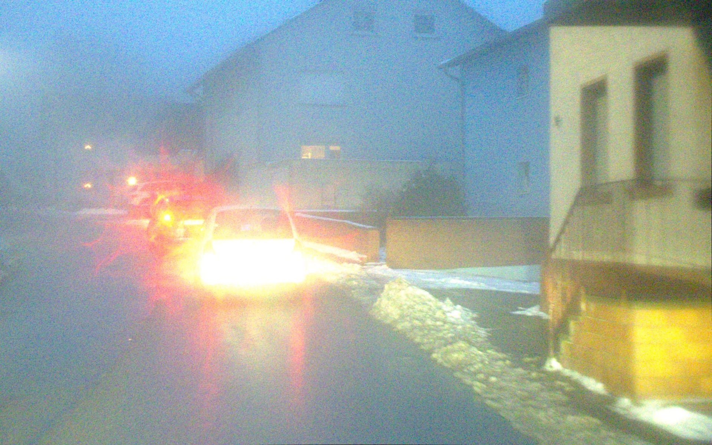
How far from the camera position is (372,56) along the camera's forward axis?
49.4 m

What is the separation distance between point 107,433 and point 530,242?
18.3 metres

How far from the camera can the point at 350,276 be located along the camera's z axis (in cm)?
2252

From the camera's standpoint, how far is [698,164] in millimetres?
11548

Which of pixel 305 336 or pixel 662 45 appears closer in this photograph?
pixel 662 45

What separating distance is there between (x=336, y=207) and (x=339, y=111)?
9.42 metres

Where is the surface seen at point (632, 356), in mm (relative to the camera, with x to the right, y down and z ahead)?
(2083, 1030, 9501)

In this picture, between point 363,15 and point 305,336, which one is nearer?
point 305,336

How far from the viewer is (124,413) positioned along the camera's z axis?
30.3ft

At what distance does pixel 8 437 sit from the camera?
844 cm

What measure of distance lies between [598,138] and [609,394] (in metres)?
5.38

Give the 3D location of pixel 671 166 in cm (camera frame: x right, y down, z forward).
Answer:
(317, -51, 1266)

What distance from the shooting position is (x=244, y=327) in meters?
17.8

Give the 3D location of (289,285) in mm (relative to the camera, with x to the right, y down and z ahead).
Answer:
(-904, 944, 17847)

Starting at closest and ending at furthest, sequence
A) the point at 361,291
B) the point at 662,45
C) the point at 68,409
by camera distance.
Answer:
the point at 68,409, the point at 662,45, the point at 361,291

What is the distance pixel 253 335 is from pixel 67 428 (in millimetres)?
9219

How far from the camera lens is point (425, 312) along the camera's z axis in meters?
15.6

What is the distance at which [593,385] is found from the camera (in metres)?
10.3

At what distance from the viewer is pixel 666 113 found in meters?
12.8

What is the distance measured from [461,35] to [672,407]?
42.2m

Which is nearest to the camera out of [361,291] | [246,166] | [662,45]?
[662,45]

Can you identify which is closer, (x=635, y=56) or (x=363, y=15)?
(x=635, y=56)

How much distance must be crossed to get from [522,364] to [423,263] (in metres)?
14.0
